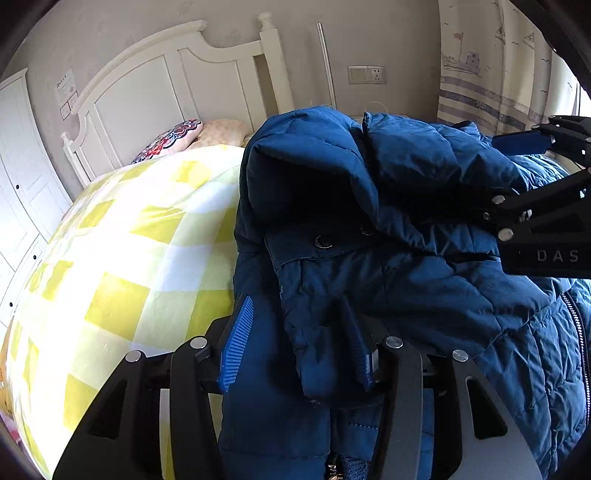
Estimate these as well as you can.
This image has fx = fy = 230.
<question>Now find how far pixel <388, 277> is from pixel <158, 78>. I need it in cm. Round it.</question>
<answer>Around 121 cm.</answer>
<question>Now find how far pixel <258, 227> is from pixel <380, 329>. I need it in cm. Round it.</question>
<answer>Around 11 cm.</answer>
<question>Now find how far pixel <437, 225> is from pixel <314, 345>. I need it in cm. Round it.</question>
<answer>Around 10 cm.</answer>
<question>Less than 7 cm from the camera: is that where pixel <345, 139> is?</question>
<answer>Nope</answer>
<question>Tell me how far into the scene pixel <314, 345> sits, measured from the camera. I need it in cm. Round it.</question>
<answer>Close to 10 cm.</answer>
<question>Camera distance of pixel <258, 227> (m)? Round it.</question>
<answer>0.16 m or so.</answer>
